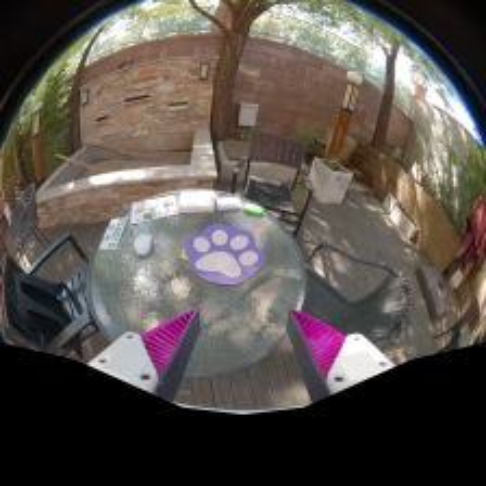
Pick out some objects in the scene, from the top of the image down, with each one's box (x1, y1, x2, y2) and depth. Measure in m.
- black patio chair: [230, 132, 312, 236]; 1.517 m
- white planter pot: [310, 158, 354, 204]; 2.248 m
- white paper: [130, 195, 178, 223]; 0.766 m
- white paper: [217, 197, 243, 210]; 0.806 m
- green marker: [243, 204, 265, 215]; 0.808 m
- white paper: [100, 219, 128, 250]; 0.624 m
- purple paw print mat: [184, 223, 265, 284]; 0.633 m
- white computer mouse: [135, 234, 152, 256]; 0.586 m
- black patio chair: [302, 243, 414, 349]; 0.612 m

